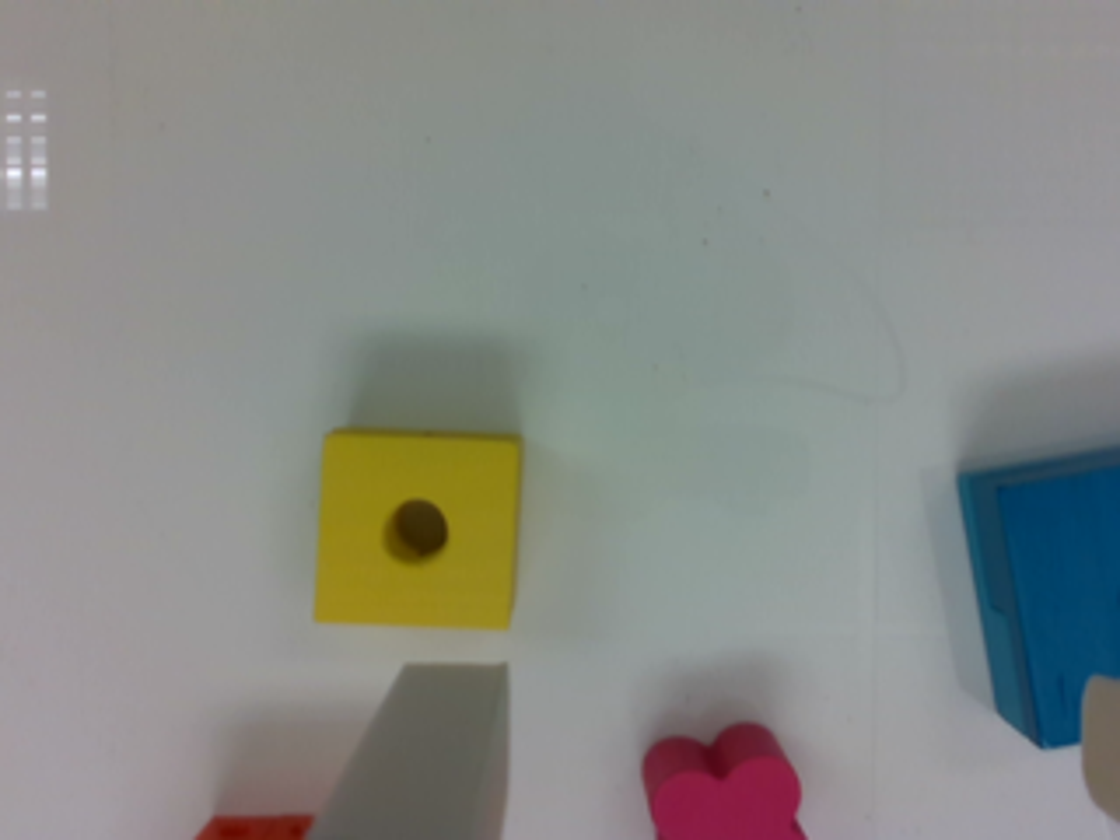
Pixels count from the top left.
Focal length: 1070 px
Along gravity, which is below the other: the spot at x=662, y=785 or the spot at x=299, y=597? The spot at x=299, y=597
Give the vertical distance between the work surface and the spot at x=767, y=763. Approx. 0.025 m
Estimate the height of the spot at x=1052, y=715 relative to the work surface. Approx. 0.029 m
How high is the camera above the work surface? Approx. 0.301 m
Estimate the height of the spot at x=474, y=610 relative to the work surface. Approx. 0.029 m
